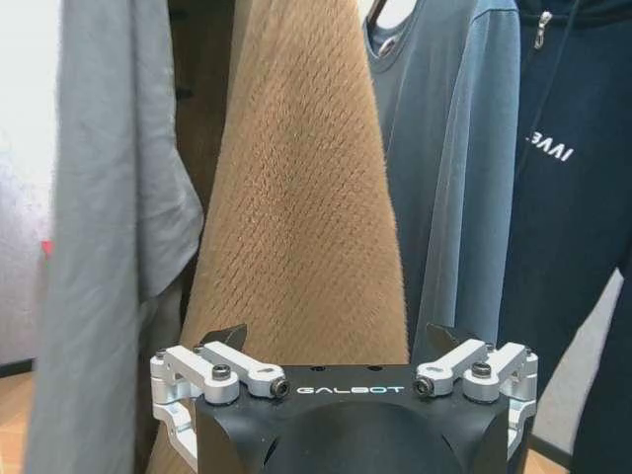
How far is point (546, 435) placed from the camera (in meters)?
1.482

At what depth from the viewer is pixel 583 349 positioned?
1.374 m

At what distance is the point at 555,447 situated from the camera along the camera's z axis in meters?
1.459

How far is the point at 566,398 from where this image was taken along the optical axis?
142.3 cm

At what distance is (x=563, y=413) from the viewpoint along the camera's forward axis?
4.707ft
